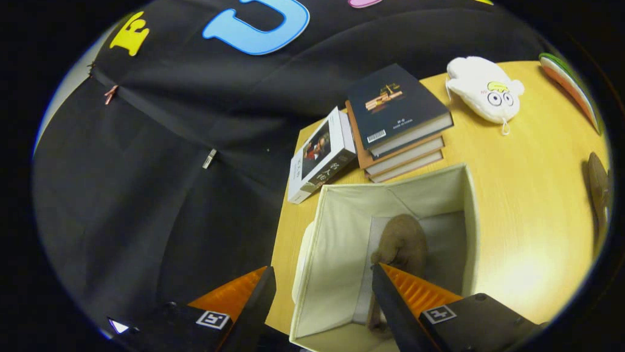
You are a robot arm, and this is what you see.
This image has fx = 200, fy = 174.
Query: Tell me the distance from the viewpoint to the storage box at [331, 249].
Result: 27.5 centimetres
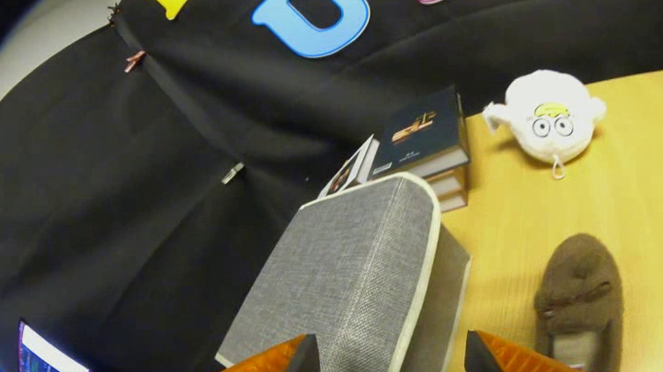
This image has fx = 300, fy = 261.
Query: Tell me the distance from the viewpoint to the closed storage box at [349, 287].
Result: 22.7 centimetres
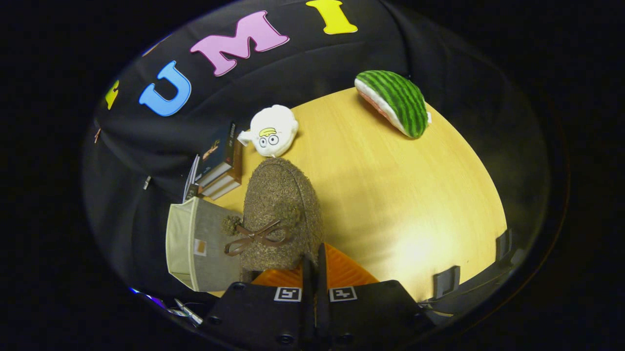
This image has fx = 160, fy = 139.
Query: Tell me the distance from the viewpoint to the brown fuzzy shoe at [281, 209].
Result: 12.7 centimetres
